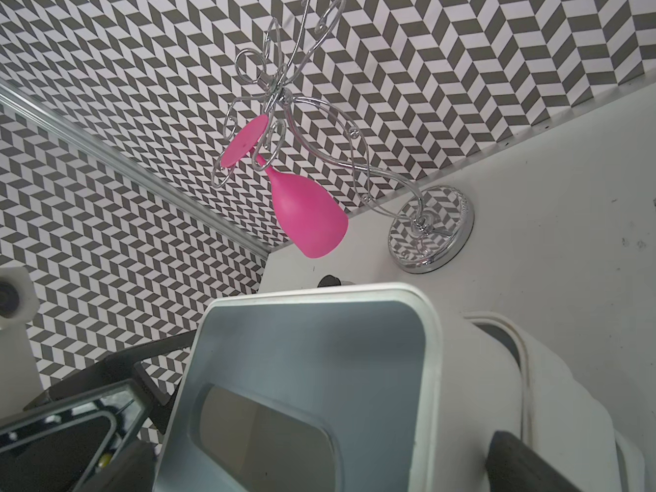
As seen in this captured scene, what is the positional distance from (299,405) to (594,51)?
1.696ft

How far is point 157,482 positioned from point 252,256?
2.712ft

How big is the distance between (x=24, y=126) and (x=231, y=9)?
54.1 cm

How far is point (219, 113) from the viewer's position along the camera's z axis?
23.90 inches

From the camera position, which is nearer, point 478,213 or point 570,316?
point 570,316

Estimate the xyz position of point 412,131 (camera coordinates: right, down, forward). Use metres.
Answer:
(0.134, -0.173, 0.568)

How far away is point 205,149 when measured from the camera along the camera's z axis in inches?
27.09

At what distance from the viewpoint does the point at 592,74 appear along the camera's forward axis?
45.1 centimetres

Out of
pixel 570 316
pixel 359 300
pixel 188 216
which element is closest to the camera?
pixel 359 300

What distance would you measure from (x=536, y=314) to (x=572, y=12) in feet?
1.021

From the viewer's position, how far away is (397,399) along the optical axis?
94 mm

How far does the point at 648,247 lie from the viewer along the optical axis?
0.357 m

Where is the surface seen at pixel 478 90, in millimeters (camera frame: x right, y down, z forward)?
(203, -199, 493)

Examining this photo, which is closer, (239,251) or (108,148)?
(108,148)

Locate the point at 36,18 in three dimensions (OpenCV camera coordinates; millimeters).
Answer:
(-477, -345, 508)

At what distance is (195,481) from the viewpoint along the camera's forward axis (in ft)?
0.469

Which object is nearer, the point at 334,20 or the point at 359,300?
the point at 359,300

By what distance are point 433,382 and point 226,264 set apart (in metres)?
0.880

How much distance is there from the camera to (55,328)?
1.978 feet

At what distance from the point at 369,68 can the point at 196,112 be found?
0.329 m

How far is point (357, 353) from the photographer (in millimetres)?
110

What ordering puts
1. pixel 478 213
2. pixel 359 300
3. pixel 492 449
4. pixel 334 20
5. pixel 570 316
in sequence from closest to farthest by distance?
1. pixel 492 449
2. pixel 359 300
3. pixel 570 316
4. pixel 334 20
5. pixel 478 213

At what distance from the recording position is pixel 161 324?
75.5cm
